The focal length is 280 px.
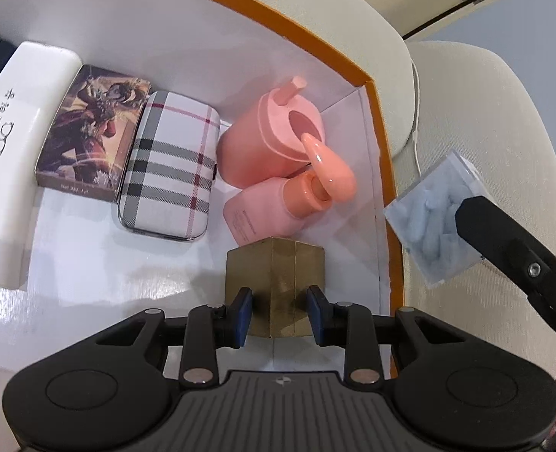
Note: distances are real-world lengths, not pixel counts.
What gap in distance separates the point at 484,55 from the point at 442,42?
8.4cm

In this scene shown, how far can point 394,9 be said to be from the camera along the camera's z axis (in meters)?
1.311

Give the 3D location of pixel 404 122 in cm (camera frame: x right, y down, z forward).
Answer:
(17.6, -14.4, 34.8)

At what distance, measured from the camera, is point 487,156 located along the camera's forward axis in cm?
30.9

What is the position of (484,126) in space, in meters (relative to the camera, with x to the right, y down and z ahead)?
(0.302, -0.146, 0.317)

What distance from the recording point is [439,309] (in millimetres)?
328

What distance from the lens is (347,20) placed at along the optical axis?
0.804 feet

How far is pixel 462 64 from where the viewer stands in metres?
0.346

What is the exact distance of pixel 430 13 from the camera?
129.6cm

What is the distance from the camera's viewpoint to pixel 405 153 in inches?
15.41

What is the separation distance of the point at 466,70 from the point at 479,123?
0.360 feet

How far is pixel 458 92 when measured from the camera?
13.65 inches

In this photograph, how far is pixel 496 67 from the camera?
0.312 metres

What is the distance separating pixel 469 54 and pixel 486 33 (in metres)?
0.321

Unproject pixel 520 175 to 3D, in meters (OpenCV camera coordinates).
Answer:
(0.326, -0.068, 0.275)

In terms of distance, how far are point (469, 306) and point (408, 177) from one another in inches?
8.15
